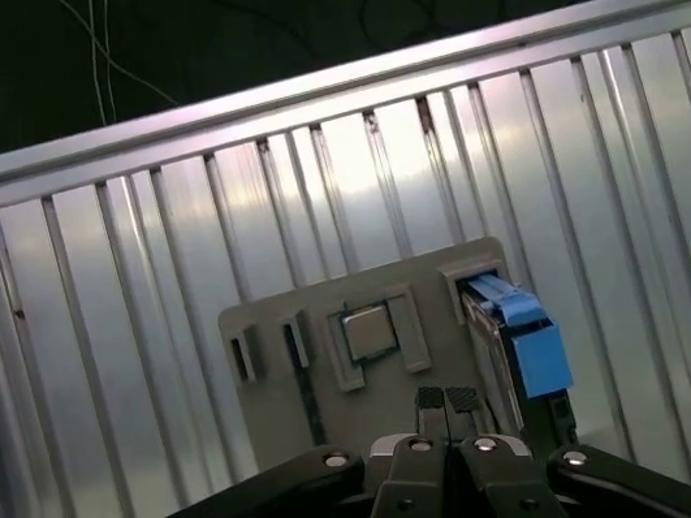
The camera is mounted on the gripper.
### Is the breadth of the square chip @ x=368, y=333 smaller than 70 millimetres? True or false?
True.

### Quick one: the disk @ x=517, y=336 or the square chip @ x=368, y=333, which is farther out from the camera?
square chip

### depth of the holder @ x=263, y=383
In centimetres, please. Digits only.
36

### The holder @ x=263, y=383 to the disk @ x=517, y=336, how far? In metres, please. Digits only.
0.22

